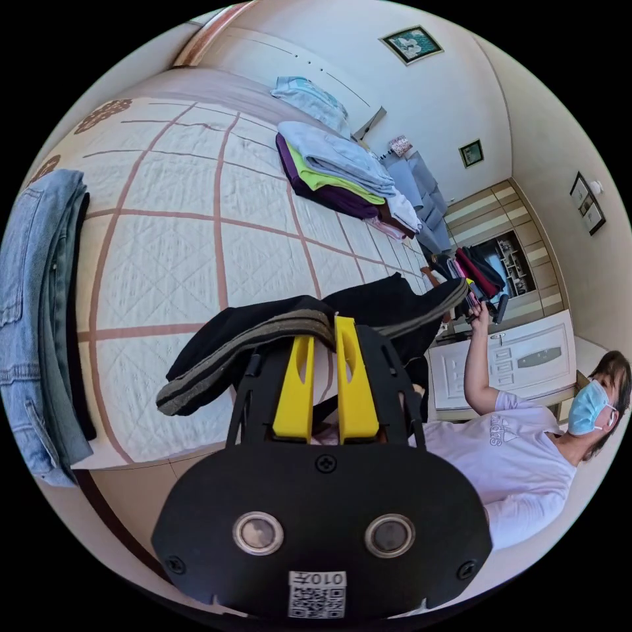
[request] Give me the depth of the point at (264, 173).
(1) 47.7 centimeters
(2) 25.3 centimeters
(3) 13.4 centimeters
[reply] 1
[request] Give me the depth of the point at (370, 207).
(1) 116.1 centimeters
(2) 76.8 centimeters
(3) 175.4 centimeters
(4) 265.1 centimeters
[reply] 2
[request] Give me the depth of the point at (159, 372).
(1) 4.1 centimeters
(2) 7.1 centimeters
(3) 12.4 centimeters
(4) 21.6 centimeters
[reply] 4
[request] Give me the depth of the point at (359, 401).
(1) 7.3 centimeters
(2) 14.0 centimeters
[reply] 1
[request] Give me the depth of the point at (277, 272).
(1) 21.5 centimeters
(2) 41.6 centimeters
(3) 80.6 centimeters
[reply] 2
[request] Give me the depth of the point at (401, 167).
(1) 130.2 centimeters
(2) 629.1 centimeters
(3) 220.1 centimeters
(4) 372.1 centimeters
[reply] 3
